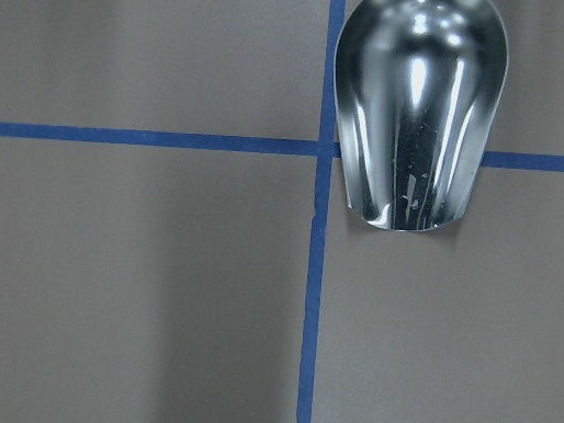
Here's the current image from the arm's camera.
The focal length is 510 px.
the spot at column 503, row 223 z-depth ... 31.7 centimetres
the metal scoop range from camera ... 29.3 centimetres
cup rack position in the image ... Can't see any cup rack
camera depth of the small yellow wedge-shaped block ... No small yellow wedge-shaped block visible
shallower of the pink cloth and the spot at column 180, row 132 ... No pink cloth in this image
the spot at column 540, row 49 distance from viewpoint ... 31.6 centimetres
